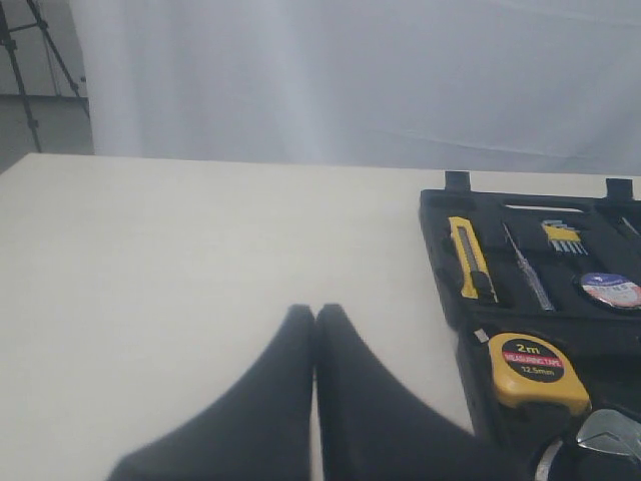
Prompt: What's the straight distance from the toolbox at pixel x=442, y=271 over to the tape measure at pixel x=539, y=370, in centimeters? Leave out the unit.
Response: 13.3

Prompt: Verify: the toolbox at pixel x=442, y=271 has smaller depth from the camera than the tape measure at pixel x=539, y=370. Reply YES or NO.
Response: NO

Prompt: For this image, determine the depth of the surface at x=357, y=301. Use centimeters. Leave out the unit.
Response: 43.8

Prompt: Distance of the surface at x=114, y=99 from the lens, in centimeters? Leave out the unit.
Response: 87.3

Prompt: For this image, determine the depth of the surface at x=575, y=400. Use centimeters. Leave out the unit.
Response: 30.5

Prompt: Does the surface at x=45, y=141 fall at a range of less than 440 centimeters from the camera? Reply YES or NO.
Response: YES

